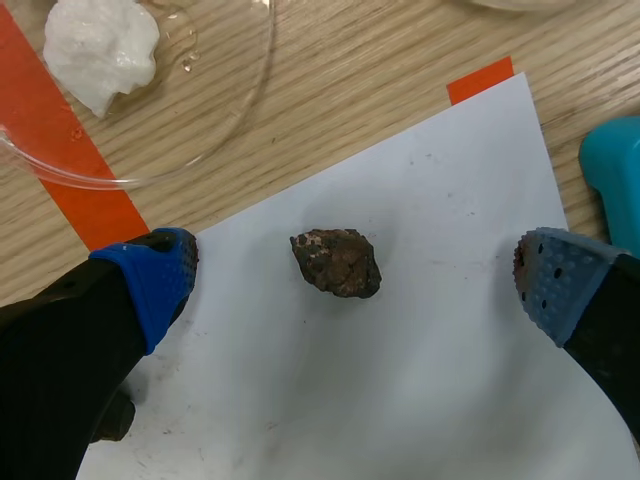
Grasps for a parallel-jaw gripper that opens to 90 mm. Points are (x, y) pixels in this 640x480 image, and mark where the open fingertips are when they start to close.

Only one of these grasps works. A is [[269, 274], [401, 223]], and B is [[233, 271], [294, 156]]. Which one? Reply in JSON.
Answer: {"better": "A", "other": "misses"}

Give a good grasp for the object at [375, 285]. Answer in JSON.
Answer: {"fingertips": [[311, 305], [370, 193]]}

